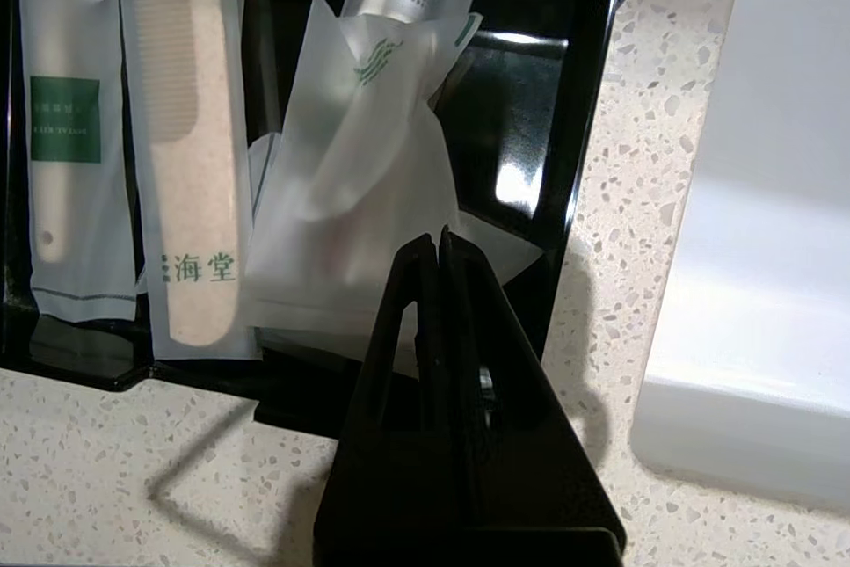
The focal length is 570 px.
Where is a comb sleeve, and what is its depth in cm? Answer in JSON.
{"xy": [192, 179], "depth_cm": 18.1}
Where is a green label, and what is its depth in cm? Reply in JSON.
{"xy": [65, 135], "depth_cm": 19.6}
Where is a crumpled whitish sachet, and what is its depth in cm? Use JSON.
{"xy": [355, 206], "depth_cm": 16.2}
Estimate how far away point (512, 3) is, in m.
0.185
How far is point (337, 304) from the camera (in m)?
0.166
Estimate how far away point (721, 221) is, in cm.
20.1
